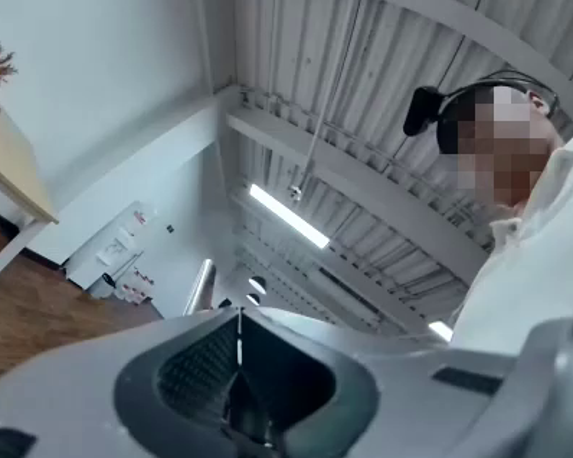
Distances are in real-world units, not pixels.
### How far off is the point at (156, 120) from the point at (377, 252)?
roughly 3.10 m

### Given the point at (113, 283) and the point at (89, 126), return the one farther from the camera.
the point at (113, 283)

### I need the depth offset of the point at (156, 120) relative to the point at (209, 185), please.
roughly -1.49 m

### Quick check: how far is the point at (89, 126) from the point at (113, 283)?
roughly 1.81 m

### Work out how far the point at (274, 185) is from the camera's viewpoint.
roughly 3.27 m

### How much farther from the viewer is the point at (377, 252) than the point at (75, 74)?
roughly 2.10 m

